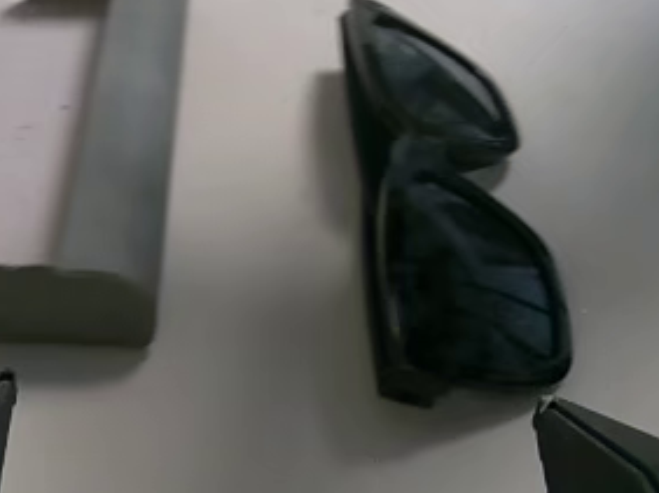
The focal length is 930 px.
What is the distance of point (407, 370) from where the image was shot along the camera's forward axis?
0.654 ft

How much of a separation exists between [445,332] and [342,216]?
0.205 ft

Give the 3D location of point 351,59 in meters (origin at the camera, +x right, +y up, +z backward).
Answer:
(0.005, 0.054, -0.281)

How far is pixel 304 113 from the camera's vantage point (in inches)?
11.61

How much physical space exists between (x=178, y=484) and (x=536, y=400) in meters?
0.086

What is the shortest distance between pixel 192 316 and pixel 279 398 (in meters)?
0.032

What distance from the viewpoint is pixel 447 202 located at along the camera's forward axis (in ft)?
0.785

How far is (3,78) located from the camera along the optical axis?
0.950 ft

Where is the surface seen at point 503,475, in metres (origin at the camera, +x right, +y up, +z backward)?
(0.038, -0.051, -0.206)

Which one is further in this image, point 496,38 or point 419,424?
point 496,38

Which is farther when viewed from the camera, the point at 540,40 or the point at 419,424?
the point at 540,40

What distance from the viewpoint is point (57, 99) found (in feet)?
0.930

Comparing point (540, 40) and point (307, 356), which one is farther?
point (540, 40)

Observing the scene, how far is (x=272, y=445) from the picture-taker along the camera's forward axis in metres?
0.203

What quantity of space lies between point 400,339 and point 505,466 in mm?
37

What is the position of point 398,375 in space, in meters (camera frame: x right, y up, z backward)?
(0.014, -0.028, -0.201)

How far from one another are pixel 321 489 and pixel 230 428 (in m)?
0.025

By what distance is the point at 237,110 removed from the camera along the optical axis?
0.958ft

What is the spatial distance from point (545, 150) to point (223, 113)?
0.321 feet

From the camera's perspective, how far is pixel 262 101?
0.974 ft

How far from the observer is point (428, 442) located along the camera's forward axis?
208 mm
